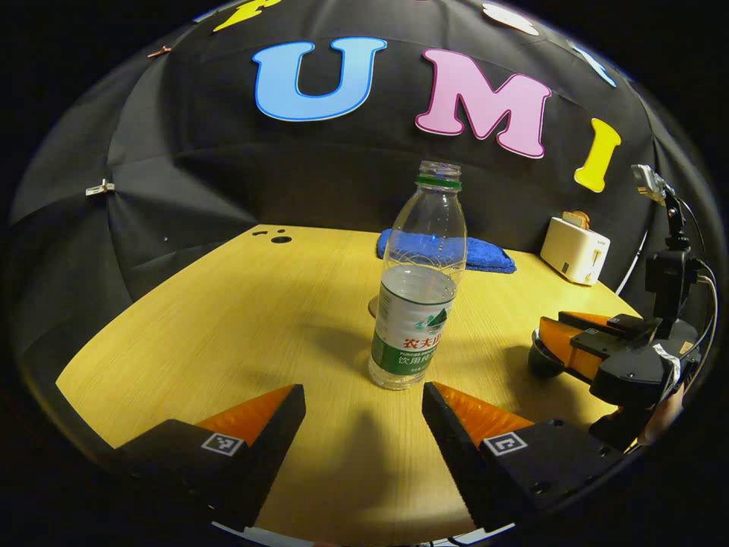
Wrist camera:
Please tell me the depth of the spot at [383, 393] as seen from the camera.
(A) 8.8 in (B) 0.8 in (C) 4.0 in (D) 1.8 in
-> (A)
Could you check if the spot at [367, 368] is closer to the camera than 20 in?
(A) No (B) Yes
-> (B)
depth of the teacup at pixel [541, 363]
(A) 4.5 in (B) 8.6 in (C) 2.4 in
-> (B)
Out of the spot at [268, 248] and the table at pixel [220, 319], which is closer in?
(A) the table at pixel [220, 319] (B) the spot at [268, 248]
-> (A)
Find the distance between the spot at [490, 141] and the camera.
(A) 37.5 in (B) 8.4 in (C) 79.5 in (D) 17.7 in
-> (D)
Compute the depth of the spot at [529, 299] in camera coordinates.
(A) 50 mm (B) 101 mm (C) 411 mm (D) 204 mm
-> (C)
